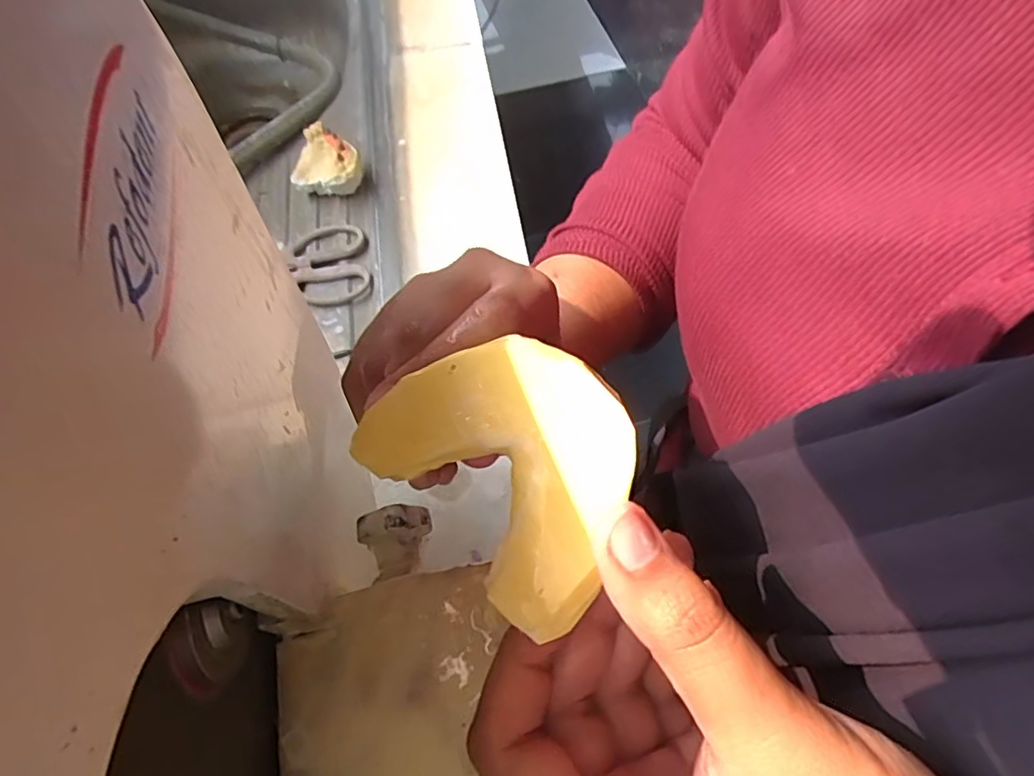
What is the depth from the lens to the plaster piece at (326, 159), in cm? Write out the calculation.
Edge pixels: (319, 121), (319, 196)
Physical size across the line of sight: about 6.7 cm
Apparent size = 196 - 121 = 75 px
Focal length: about 600 px
Depth = focal length * physical size / apparent size = 600 * 6.7 / 75 = 53.6 cm
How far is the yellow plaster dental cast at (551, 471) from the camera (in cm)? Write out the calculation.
Edge pixels: (396, 382), (596, 596)
Physical size across the line of sight: about 7.3 cm
Apparent size = sqrt((596 - 396)^2 + (596 - 382)^2) = 293 px
Depth = focal length * physical size / apparent size = 600 * 7.3 / 293 = 14.9 cm
